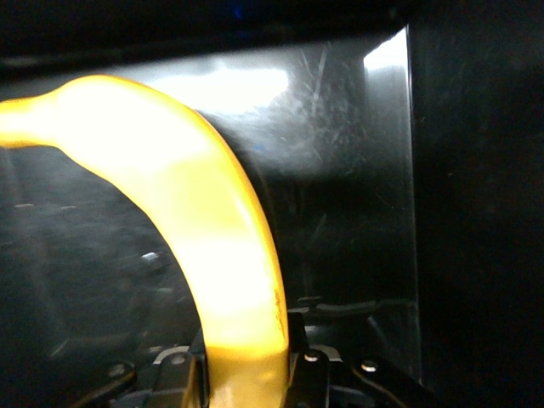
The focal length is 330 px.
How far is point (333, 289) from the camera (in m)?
0.193
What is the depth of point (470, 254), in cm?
14.4
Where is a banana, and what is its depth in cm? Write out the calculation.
Pixel: (213, 230)
Endpoints: (64, 84), (287, 361)
Size in the image = √((287 − 64)² + (361 − 84)²) = 356 px
Physical size ≈ 11.8 cm
Depth = focal length × physical size / size in the image = 330 × 11.8 / 356 = 10.9 cm
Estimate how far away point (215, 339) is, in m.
0.115
